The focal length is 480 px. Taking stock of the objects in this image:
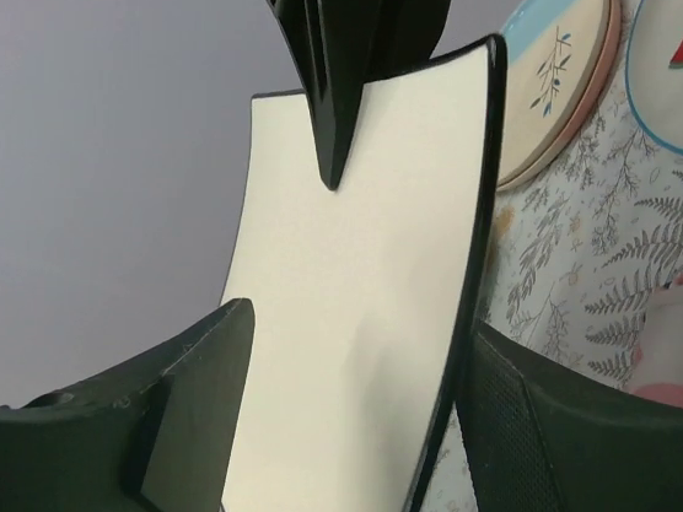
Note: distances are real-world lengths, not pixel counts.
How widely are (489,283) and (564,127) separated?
146 millimetres

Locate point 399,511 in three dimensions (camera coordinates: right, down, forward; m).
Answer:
(0.015, 0.067, 0.125)

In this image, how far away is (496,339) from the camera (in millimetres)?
107

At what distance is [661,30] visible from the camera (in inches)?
11.13

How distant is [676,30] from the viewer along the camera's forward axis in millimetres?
276

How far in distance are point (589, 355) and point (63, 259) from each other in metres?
0.637

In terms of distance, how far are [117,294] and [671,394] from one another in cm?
66.9

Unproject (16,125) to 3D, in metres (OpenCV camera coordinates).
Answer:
(-0.390, -0.156, 0.577)

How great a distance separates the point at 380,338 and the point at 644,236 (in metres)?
0.214

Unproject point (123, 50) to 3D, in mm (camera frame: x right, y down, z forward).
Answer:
(-254, -239, 558)

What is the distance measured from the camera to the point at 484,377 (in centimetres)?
10.1

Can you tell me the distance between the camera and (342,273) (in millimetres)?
179

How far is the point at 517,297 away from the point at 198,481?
13.09 inches

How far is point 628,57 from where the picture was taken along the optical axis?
29.0 cm

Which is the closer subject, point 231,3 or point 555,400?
point 555,400

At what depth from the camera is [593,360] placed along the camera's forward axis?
28.8 cm

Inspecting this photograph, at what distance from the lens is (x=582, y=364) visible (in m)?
0.295

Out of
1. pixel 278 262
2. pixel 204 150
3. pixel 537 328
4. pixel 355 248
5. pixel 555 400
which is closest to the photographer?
pixel 555 400

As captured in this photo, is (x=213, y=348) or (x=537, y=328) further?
(x=537, y=328)

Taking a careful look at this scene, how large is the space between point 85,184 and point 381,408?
23.39 inches

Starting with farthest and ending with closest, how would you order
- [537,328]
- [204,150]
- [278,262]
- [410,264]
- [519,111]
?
[204,150]
[519,111]
[537,328]
[278,262]
[410,264]

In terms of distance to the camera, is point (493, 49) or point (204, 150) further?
point (204, 150)

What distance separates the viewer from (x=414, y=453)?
12.2 cm
